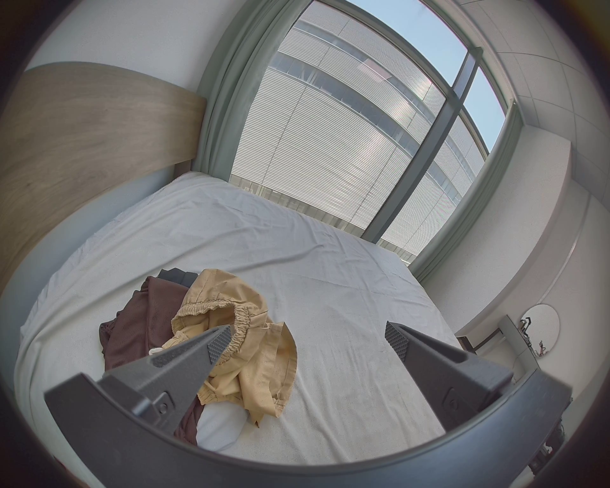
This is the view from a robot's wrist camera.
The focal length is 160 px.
Operator: Work out how far pixel (163, 251) is from the camera's viewpoint. I need it in m. Roughly is fine.
Robot: ~0.40 m
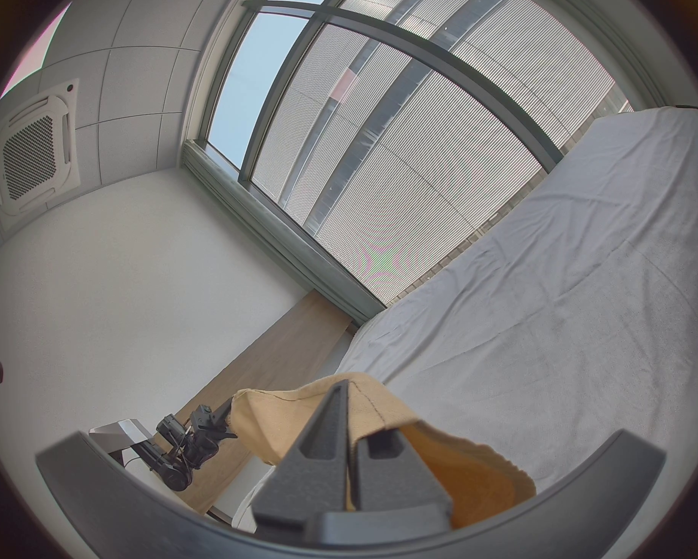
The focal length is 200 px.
Operator: Work out how far pixel (200, 363) is from the camera's viewpoint. I need it in m. Roughly is fine.
Robot: ~0.85 m
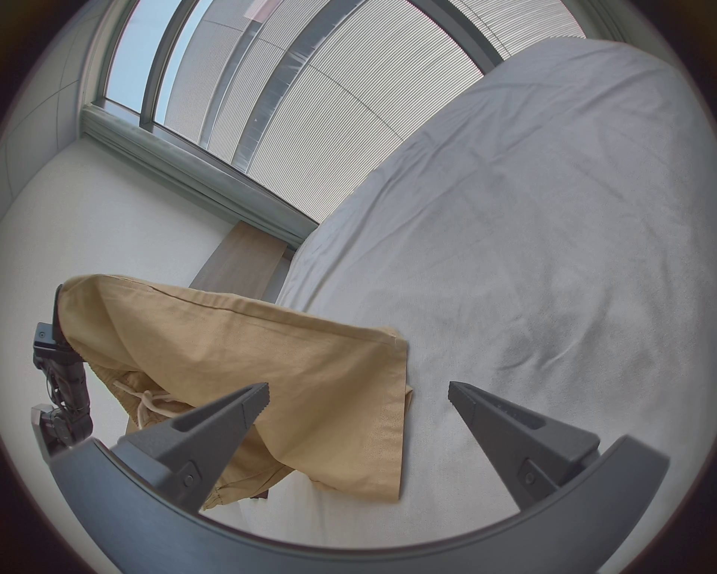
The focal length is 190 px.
Operator: Work out how far pixel (456, 318) is from the camera's viewpoint. I need it in m. Roughly is fine.
Robot: ~0.20 m
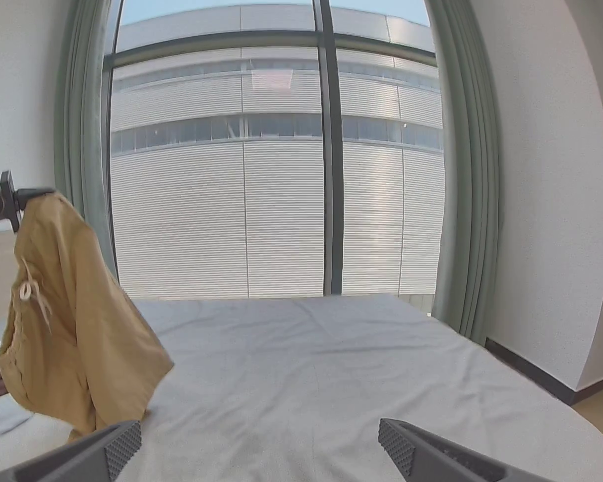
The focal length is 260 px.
Operator: Work out how far pixel (259, 241) is from the camera's viewpoint. I need it in m. Roughly is fine.
Robot: ~1.58 m
